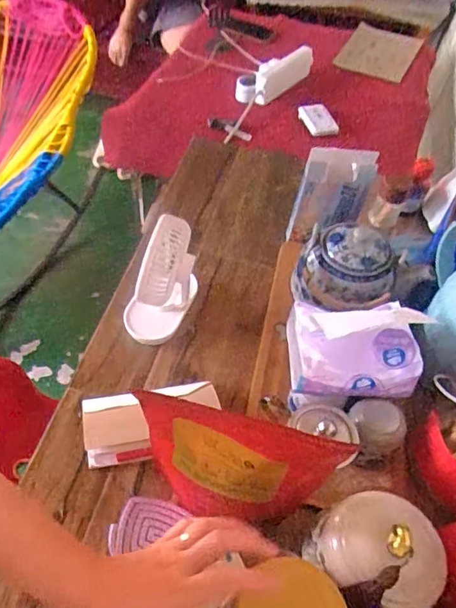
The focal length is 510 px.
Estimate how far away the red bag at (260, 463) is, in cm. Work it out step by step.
Opposite edges: (133, 393), (357, 450)
Real size ≈ 21.6 cm
Size in the image = √((357 - 133)² + (450 - 393)²) = 231 px
Depth = focal length · real size / size in the image = 510 · 21.6 / 231 = 47.7 cm
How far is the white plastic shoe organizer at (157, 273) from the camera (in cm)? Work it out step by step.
Opposite edges: (186, 221), (142, 344)
Real size ≈ 18.2 cm
Size in the image = √((186 - 142)² + (344 - 221)²) = 131 px
Depth = focal length · real size / size in the image = 510 · 18.2 / 131 = 70.9 cm
